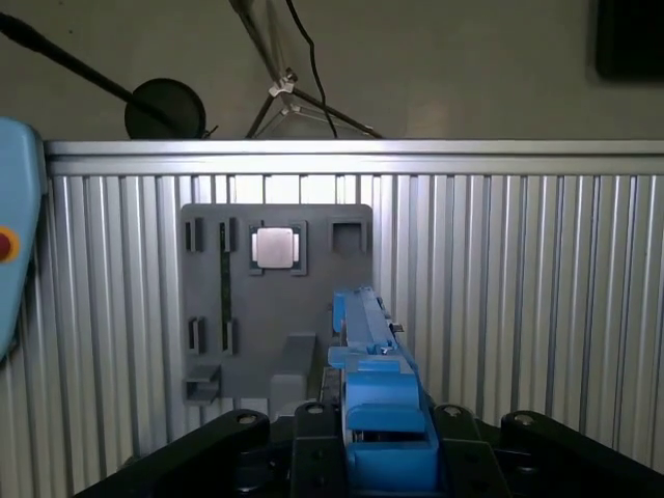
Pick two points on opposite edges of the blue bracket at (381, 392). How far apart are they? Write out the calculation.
Real size ≈ 2.2 cm
Endpoints: (343, 399), (421, 385)
Size in pixels = √((421 − 343)² + (399 − 385)²) = 79 px
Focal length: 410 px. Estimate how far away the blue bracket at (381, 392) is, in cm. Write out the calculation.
Depth = focal length × real size / size in pixels = 410 × 2.2 / 79 = 11.4 cm
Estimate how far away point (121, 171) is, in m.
0.44
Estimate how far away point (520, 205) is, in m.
0.45
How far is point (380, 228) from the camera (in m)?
0.45
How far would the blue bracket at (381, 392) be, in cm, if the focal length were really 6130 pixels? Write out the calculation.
Depth = focal length × real size / size in pixels = 6130 × 2.2 / 79 = 170.7 cm
